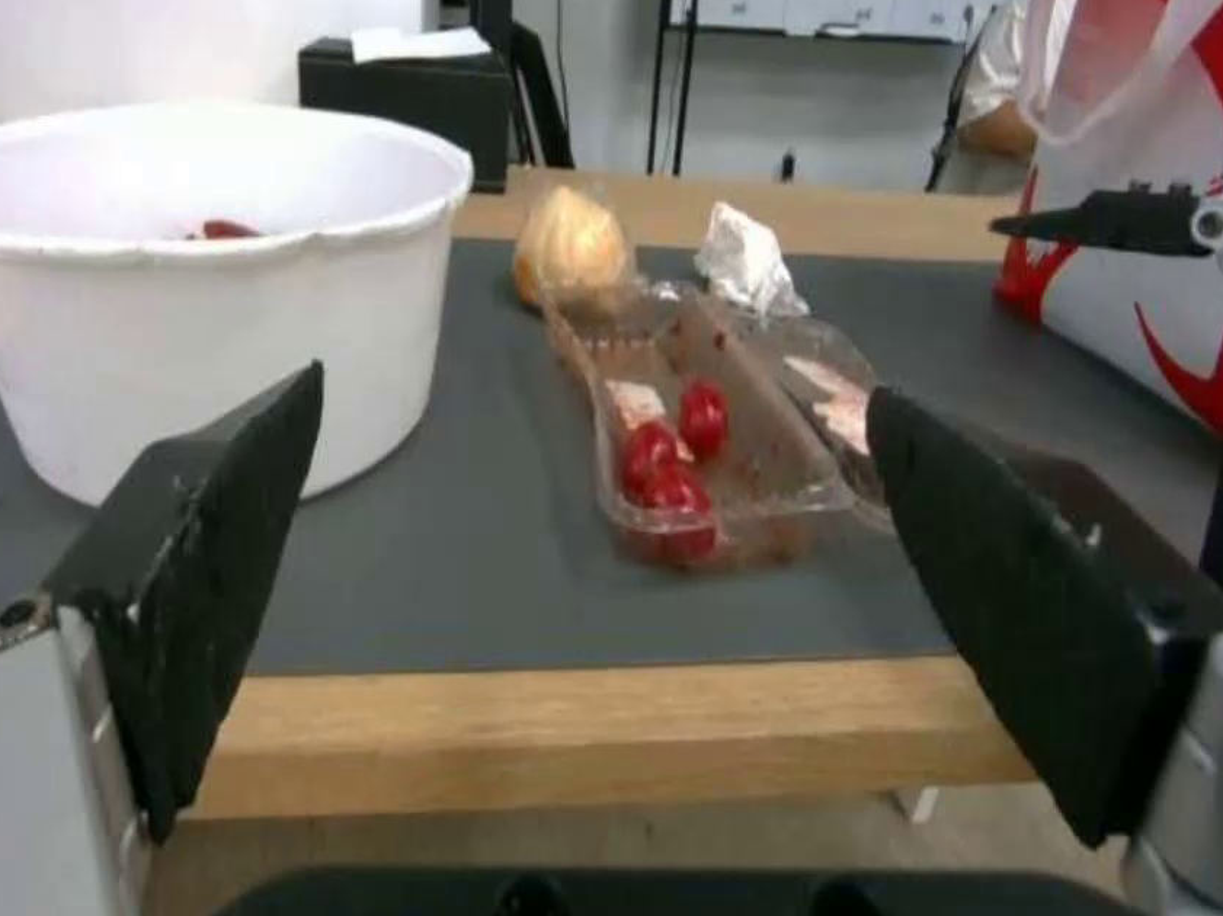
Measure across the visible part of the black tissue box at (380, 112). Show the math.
True size ~ 19.4 cm
Endpoints: (301, 105), (508, 124)
Size in pixels = sqrt((508 - 301)**2 + (124 - 105)**2) = 208 px
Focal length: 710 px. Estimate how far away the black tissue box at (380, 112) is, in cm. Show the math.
Depth = focal length * true size / size in pixels = 710 * 19.4 / 208 = 66.2 cm
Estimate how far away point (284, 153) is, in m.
0.414
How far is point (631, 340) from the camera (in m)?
0.433
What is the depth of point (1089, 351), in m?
0.464
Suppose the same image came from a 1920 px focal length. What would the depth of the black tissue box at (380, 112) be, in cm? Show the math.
Depth = focal length * true size / size in pixels = 1920 * 19.4 / 208 = 179.1 cm
